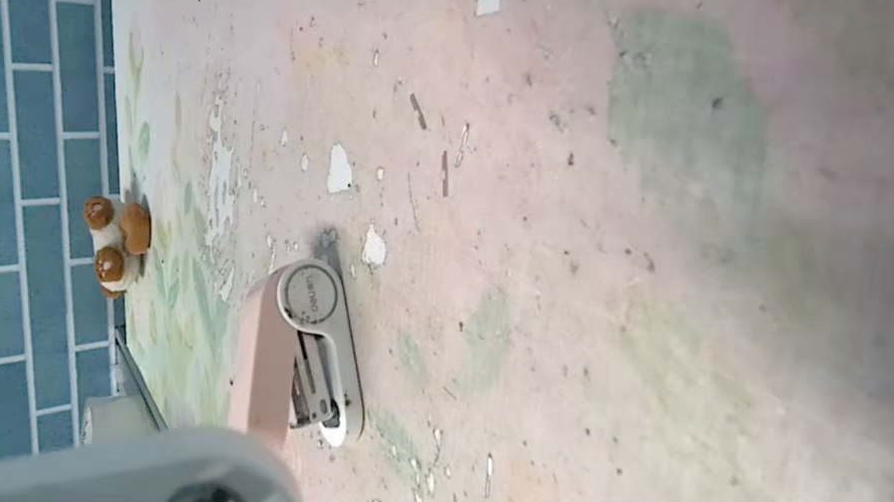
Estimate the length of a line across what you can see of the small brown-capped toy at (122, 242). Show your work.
Actual size ≈ 7.3 cm
Edge pixels: (113, 197), (131, 285)
Size in pixels = sqrt((131 - 113)^2 + (285 - 197)^2) = 90 px
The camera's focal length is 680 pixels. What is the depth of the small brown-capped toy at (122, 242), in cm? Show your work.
Depth = focal length * actual size / size in pixels = 680 * 7.3 / 90 = 55.2 cm
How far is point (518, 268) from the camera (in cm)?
17.3
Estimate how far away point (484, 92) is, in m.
0.18
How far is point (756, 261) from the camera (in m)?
0.12
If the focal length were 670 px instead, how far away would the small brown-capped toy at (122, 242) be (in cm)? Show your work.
Depth = focal length * actual size / size in pixels = 670 * 7.3 / 90 = 54.3 cm
